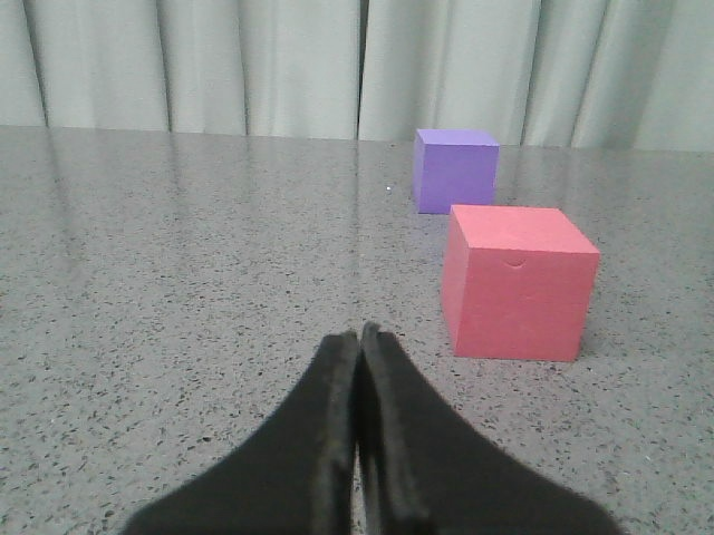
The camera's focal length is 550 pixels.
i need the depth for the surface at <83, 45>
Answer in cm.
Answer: 64.8 centimeters
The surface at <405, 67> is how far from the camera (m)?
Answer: 0.678 meters
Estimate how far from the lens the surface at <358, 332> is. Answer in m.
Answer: 0.284 meters
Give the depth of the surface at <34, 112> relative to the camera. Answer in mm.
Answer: 687 millimeters
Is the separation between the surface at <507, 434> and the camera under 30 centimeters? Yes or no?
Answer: Yes
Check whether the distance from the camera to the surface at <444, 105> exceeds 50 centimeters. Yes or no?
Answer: Yes
